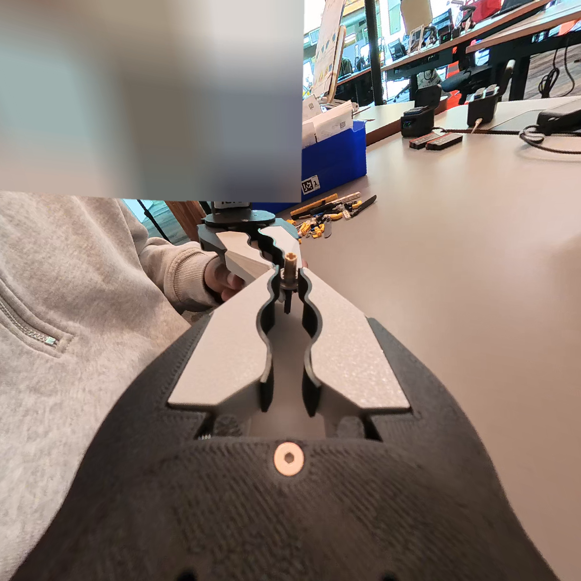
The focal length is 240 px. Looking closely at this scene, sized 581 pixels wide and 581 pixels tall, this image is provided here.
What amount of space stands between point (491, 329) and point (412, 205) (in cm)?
25.3

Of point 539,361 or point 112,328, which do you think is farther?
point 112,328

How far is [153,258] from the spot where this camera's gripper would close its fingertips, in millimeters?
262

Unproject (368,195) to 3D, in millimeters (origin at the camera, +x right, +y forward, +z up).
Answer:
(149, 468, 183)

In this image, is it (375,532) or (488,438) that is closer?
(375,532)

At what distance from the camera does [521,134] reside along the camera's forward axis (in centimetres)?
39.4

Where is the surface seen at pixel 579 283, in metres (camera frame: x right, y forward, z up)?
(0.236, 0.199, 0.006)

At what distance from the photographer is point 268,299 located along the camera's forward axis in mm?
104

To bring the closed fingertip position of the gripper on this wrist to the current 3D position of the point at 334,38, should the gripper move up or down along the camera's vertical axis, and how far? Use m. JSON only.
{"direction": "up", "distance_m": 0.985}

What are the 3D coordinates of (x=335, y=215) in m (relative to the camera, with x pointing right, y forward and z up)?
(0.080, 0.438, 0.134)

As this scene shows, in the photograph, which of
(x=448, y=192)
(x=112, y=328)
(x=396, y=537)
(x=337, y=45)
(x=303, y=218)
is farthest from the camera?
(x=337, y=45)

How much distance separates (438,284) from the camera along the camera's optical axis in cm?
24.8

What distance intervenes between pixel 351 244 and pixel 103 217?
30.6cm

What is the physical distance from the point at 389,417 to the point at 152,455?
0.06 meters

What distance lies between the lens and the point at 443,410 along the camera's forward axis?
63 mm

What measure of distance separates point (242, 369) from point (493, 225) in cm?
34.4

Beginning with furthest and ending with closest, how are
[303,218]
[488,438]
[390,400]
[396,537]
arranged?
[303,218]
[488,438]
[390,400]
[396,537]

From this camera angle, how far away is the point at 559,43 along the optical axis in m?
1.28

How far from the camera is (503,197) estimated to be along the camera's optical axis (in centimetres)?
31.8

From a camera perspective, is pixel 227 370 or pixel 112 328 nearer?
pixel 227 370

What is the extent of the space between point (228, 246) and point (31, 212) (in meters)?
0.15

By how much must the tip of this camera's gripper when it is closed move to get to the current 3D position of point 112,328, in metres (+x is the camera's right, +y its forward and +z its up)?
(-0.160, 0.066, -0.048)

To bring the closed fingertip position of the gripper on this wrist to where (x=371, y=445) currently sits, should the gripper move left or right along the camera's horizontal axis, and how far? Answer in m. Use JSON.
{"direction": "right", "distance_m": 0.017}

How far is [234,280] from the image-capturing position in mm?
243

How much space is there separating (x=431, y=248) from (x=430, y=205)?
0.11 meters

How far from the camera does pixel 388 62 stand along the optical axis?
466.7cm

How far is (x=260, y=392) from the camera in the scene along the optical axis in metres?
0.07
